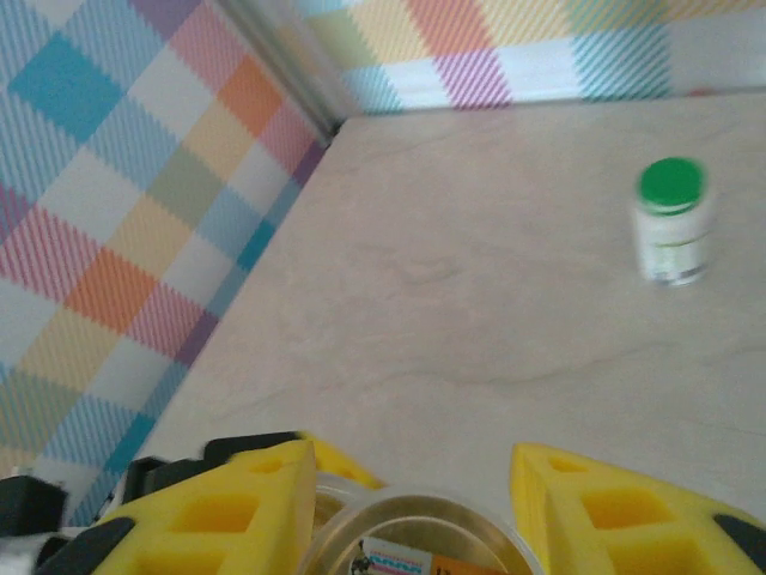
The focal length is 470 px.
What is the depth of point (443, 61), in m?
0.589
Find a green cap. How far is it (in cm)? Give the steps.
Location: (672, 186)
Endpoints: (671, 158), (671, 215)
Apparent size = 215 - 158 = 57 px
Real size ~ 4.0 cm
Depth = focal length * real size / apparent size = 470 * 4.0 / 57 = 33.0 cm
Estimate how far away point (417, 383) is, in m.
0.457
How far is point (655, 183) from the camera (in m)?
0.319
